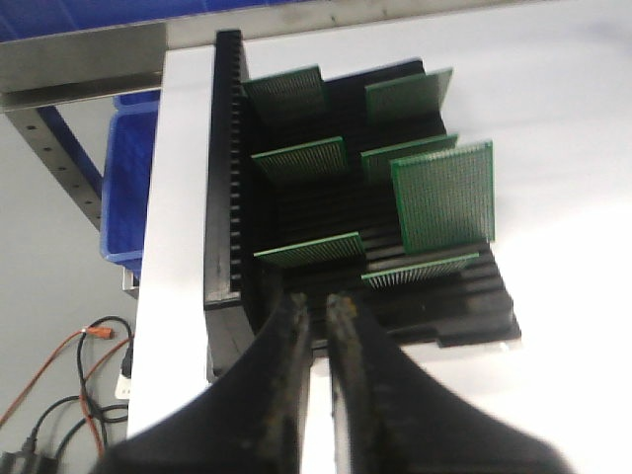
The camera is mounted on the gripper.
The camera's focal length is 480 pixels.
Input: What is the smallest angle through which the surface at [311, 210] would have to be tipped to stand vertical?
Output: 85 deg.
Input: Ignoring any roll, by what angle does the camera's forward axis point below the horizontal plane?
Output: 57 deg.
